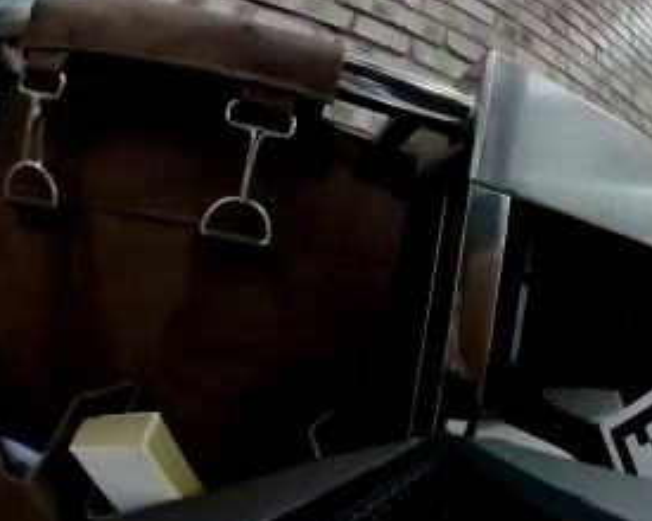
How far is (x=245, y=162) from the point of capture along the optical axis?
173 millimetres

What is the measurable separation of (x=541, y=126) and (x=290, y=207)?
14.1 centimetres

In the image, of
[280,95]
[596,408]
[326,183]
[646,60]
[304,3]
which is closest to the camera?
[280,95]

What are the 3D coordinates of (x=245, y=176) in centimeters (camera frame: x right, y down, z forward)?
(-3.5, -3.6, 15.9)

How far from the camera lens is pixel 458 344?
157 millimetres

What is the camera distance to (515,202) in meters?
0.16

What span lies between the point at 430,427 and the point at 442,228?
0.330 feet

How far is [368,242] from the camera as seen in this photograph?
0.19 meters

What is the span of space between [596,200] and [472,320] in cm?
11.2

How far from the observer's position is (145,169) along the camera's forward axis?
16.6 cm

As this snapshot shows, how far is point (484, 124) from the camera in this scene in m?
0.16

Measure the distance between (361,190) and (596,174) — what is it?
142 millimetres

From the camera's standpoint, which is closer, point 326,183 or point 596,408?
point 326,183

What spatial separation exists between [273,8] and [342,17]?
125mm

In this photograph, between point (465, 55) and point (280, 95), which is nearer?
point (280, 95)

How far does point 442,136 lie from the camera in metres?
0.18

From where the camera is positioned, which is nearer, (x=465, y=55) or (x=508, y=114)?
(x=508, y=114)

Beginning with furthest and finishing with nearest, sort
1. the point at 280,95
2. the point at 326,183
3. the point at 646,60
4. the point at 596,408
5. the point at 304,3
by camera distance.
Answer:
1. the point at 646,60
2. the point at 304,3
3. the point at 596,408
4. the point at 326,183
5. the point at 280,95

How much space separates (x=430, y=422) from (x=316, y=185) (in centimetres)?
13.1

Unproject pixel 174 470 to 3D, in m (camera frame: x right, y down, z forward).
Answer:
(-0.057, 0.072, 0.119)

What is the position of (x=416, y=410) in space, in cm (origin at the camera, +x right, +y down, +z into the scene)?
(4.3, 7.8, 17.2)

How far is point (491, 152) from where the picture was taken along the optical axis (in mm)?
159

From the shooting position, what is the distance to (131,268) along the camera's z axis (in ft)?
0.55
